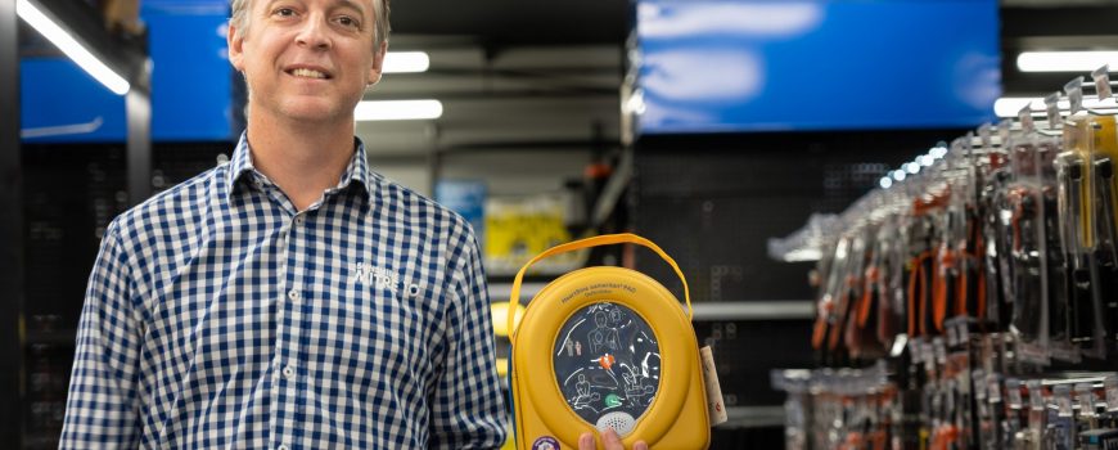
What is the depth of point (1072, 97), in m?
2.79
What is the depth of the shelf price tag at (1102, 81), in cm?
268.0
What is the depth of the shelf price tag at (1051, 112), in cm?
294.7
